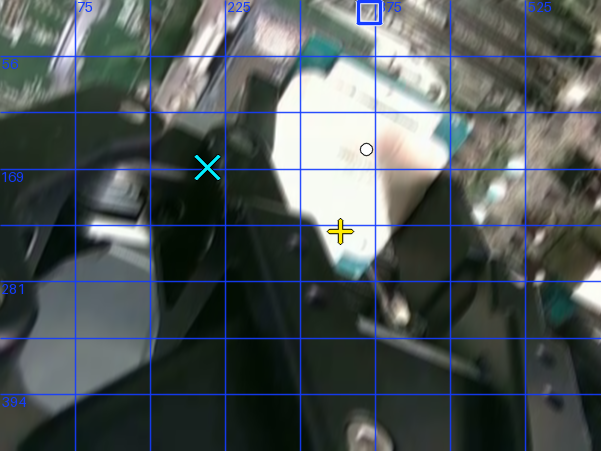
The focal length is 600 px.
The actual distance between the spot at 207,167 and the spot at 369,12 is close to 5.1 in.
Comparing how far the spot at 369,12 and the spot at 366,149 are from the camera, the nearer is the spot at 366,149.
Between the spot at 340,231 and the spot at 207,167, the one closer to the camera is the spot at 207,167.
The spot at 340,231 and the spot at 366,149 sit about 0.9 in from each other.
